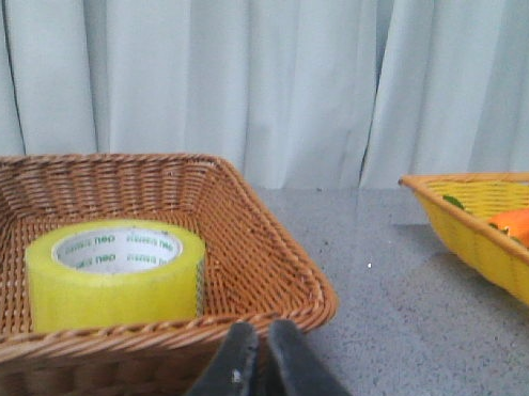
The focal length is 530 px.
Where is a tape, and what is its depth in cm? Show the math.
Location: (150, 288)
Edges: (28, 280), (203, 264)
Size in pixels = sqrt((203 - 28)^2 + (280 - 264)^2) = 176 px
True size ≈ 10.2 cm
Depth = focal length * true size / size in pixels = 530 * 10.2 / 176 = 30.7 cm
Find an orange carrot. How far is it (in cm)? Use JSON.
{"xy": [525, 224], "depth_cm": 50.4}
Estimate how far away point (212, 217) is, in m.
0.497
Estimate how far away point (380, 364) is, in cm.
35.2
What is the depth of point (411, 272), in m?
0.486
